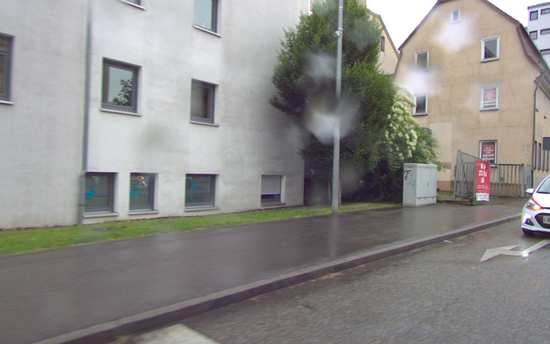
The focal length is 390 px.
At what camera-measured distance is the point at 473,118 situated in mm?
23395

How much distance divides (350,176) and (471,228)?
4.93m

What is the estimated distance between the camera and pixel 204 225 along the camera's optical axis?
8.38 m

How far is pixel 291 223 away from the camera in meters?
8.98

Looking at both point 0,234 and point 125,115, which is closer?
point 0,234

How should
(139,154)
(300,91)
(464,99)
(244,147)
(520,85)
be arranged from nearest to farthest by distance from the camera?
1. (139,154)
2. (300,91)
3. (244,147)
4. (520,85)
5. (464,99)

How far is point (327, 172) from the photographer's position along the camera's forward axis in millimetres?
13805

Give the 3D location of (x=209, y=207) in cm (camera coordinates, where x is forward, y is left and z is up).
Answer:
(1272, 216, -112)

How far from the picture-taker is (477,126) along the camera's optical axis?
23.3 metres

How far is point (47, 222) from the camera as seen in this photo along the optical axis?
8.93 meters

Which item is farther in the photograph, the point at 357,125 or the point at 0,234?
the point at 357,125

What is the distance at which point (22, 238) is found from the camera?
672cm

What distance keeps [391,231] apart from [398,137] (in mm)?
7621

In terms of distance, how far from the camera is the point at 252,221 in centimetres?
930

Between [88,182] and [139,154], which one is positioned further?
[139,154]

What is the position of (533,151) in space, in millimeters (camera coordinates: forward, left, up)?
(21498, -13855, 1040)

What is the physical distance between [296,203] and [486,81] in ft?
48.0

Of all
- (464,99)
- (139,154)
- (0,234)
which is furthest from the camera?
(464,99)

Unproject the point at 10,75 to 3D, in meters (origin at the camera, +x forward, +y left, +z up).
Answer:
(8.40, 5.96, 2.09)

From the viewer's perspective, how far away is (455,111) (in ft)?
78.8

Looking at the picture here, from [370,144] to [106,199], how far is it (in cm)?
871

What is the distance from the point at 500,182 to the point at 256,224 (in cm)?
1883

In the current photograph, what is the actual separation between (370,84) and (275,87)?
13.1 ft
